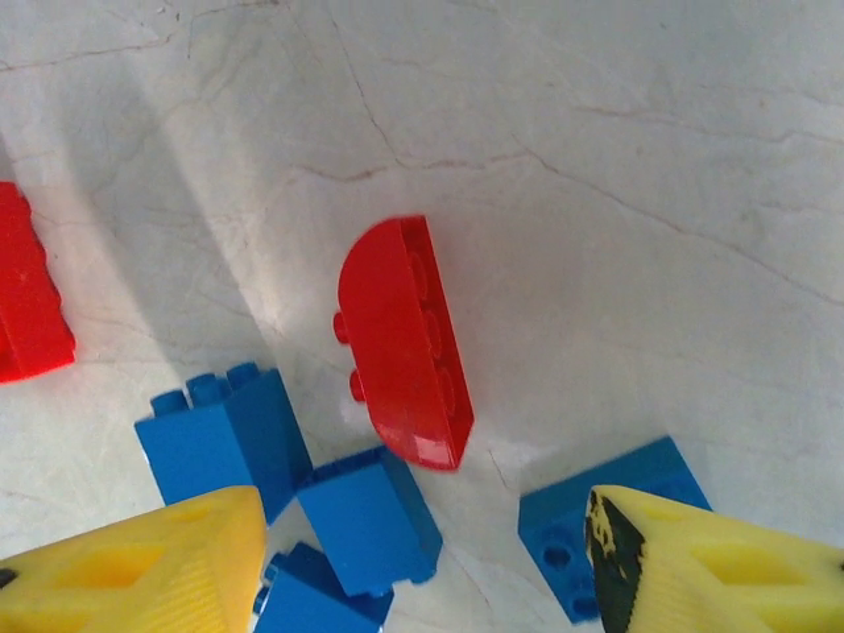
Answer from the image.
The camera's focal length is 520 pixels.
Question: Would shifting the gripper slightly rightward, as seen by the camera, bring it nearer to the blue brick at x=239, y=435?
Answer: no

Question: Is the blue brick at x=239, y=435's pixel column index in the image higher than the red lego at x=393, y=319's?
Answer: no

